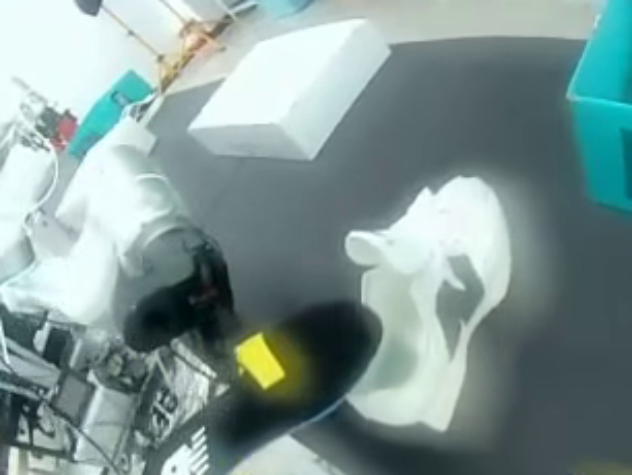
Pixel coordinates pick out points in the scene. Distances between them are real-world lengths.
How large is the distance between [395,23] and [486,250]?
257.1cm

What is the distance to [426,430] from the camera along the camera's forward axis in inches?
15.87

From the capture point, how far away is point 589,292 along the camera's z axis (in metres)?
0.369

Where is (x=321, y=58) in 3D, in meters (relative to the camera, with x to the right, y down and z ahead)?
(-0.006, -0.327, 0.754)

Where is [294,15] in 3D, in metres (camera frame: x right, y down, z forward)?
(-0.311, -2.093, 3.748)

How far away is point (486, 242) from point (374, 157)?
28.5 centimetres

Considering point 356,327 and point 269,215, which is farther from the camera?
point 269,215

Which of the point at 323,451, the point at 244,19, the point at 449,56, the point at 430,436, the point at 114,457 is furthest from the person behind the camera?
the point at 244,19

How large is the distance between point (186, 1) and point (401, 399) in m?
5.465

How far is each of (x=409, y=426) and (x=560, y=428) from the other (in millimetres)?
159

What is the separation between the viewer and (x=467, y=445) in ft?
1.212

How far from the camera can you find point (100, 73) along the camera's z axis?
4.090 m

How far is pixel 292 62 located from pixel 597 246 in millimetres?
653

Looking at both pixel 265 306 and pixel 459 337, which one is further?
pixel 265 306

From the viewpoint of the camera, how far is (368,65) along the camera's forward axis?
790mm

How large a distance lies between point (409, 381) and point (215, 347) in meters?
0.181

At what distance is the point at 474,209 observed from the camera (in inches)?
17.48

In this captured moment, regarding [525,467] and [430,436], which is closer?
[525,467]

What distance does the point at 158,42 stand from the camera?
4.515m

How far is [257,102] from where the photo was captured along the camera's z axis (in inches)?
31.59

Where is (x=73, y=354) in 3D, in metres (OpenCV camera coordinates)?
(-1.471, 0.581, 2.236)

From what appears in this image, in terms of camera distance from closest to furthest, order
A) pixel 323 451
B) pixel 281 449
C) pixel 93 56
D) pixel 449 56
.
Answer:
pixel 323 451, pixel 449 56, pixel 281 449, pixel 93 56

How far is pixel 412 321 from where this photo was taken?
1.268 ft
